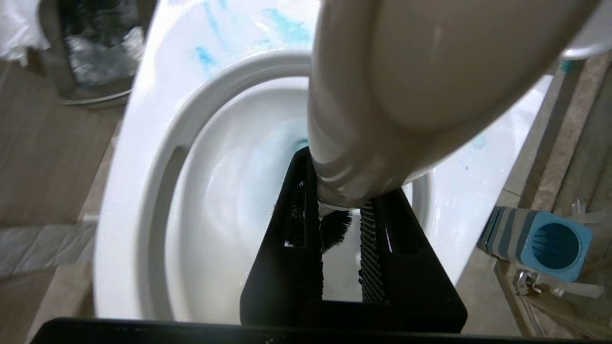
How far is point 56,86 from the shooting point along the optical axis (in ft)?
1.468

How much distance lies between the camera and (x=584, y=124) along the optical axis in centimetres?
64.4

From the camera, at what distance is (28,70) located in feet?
1.677

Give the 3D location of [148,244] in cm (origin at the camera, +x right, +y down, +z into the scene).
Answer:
(-17.6, 8.1, 33.9)

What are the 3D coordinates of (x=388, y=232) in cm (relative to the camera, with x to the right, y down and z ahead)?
(2.4, 1.8, 9.0)

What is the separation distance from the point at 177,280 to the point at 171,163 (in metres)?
0.146

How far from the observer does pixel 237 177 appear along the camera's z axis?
0.450 metres

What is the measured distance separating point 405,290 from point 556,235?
62.7 cm

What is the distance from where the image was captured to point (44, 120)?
1.865 feet

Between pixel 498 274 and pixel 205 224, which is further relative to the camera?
pixel 498 274

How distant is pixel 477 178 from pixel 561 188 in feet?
1.655

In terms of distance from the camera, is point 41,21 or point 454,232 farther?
point 41,21

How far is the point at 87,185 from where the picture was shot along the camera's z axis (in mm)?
731

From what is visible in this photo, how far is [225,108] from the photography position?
1.256 feet

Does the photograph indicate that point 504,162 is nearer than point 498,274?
Yes

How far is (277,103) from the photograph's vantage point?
41.1cm

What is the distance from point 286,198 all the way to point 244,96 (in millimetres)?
308

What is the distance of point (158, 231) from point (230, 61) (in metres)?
0.209

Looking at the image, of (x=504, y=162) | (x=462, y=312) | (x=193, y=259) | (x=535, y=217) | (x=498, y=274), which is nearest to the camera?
(x=462, y=312)

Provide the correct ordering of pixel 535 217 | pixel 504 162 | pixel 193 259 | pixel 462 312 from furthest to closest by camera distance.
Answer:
pixel 535 217, pixel 193 259, pixel 504 162, pixel 462 312

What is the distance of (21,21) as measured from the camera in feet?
1.448

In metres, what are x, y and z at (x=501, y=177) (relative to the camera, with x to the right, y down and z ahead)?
(0.193, 0.006, 0.302)

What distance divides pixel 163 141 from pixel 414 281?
0.993 ft
